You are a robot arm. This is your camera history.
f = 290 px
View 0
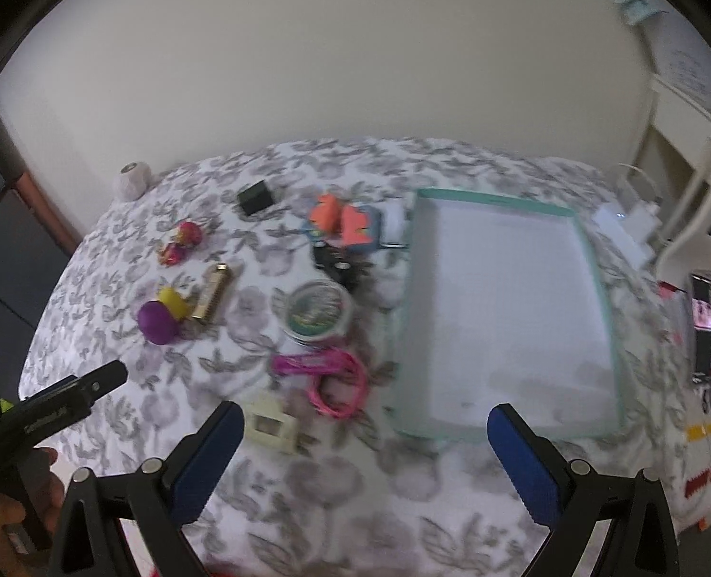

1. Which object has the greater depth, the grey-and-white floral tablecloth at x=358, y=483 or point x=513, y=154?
Farther: point x=513, y=154
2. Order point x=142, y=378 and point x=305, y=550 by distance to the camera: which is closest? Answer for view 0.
point x=305, y=550
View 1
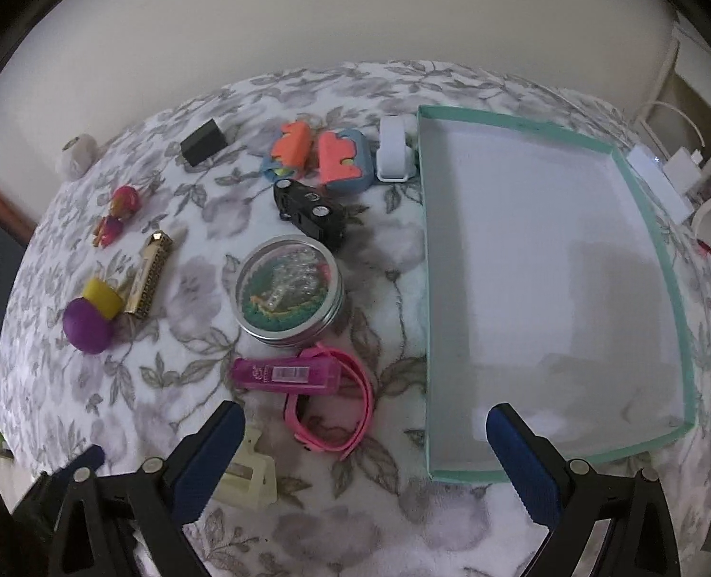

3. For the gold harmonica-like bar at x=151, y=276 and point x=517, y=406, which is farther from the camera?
The gold harmonica-like bar at x=151, y=276 is farther.
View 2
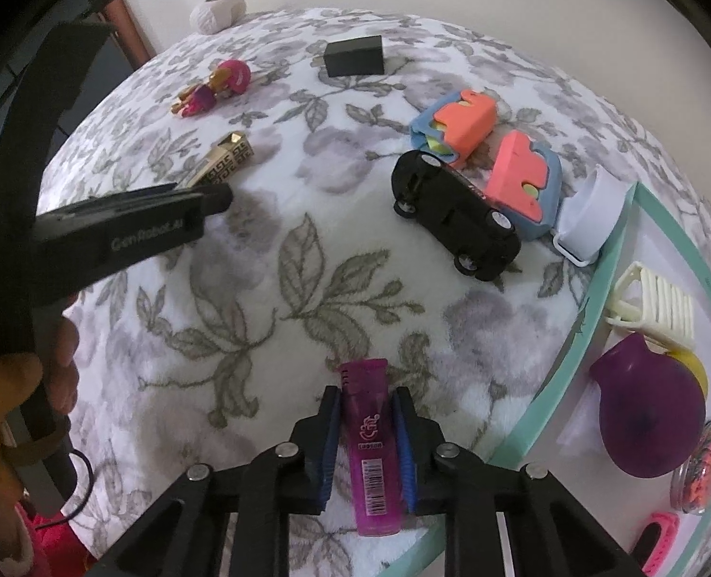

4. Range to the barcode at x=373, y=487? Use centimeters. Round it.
It's about 10 centimeters away.
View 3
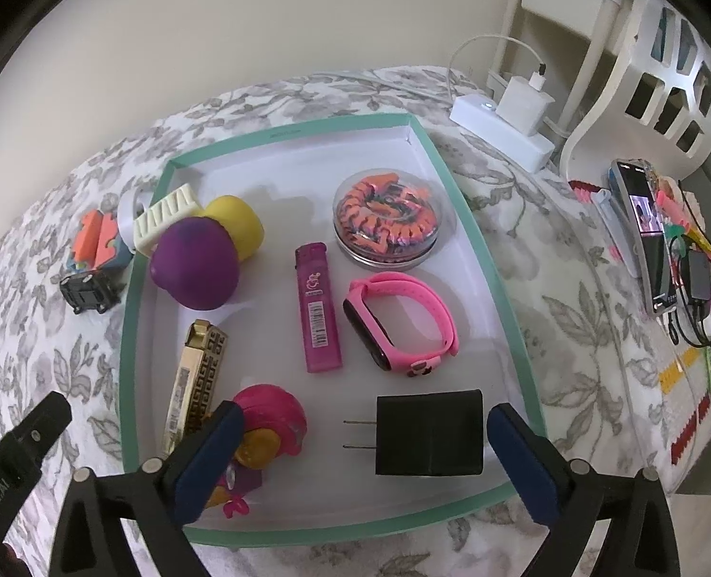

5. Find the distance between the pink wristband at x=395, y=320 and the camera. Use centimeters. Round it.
Around 17 centimeters.
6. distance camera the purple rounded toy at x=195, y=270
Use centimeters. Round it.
The camera is 14 centimeters from the purple rounded toy at x=195, y=270.
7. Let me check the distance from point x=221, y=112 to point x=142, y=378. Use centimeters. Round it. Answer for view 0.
Just about 57 centimeters.
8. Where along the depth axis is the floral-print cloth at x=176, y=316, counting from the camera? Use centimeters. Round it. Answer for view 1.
I'd say 21 centimeters.
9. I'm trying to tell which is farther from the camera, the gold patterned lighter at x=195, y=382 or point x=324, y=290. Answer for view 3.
Point x=324, y=290 lies farther out.
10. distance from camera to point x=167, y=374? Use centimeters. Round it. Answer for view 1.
Point x=167, y=374 sits about 19 centimeters away.
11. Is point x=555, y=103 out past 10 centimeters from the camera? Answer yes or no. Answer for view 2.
Yes.
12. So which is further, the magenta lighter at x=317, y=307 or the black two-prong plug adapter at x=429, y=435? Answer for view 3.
Probably the magenta lighter.
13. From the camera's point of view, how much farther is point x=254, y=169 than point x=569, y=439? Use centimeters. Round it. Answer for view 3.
Roughly 11 centimeters farther from the camera.
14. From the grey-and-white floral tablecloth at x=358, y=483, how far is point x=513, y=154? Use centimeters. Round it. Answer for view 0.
About 57 centimeters.
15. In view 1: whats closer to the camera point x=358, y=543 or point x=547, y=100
Looks like point x=358, y=543.
